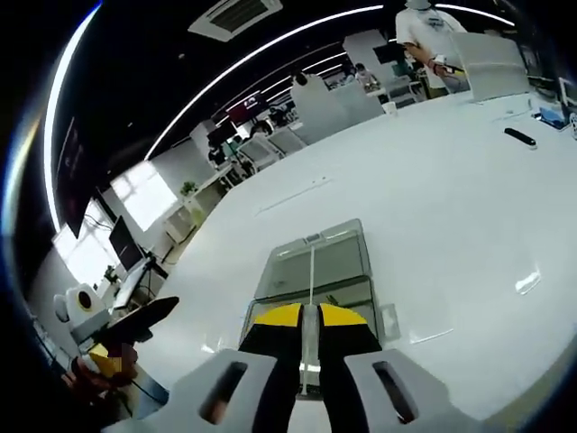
(1) What's the distance to the white worktop at (451,207) from the camera position? I need it in cm.
Solution: 23.3 cm
(2) Say whether the point at (437,345) is located less than 7 cm from the camera that shot this.
Solution: no
(3) Estimate the camera's range to the point at (310,212). I need it in cm.
Solution: 45.1 cm
